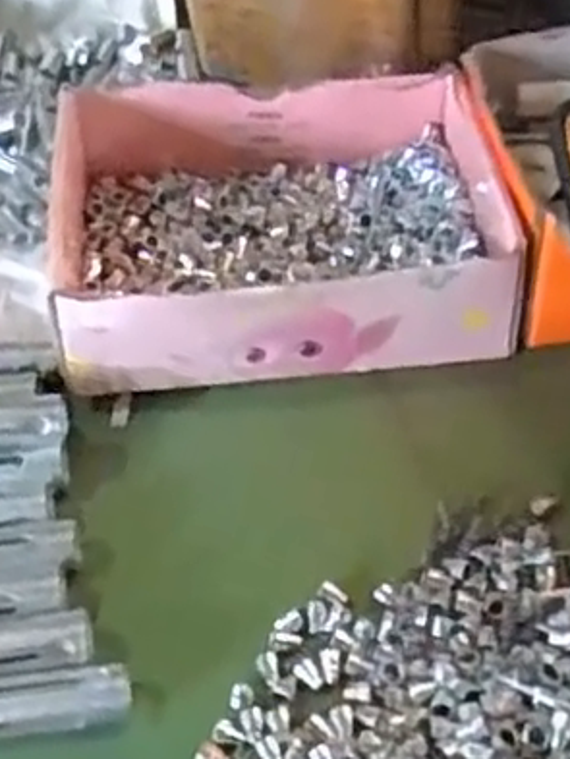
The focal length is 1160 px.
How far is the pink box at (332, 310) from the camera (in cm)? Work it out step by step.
Opposite edges: (45, 263), (519, 220)
Real size ≈ 19.8 cm
Size in the image = √((519 - 45)² + (263 - 220)²) = 476 px
Distance = focal length · real size / size in the image = 1160 · 19.8 / 476 = 48.3 cm
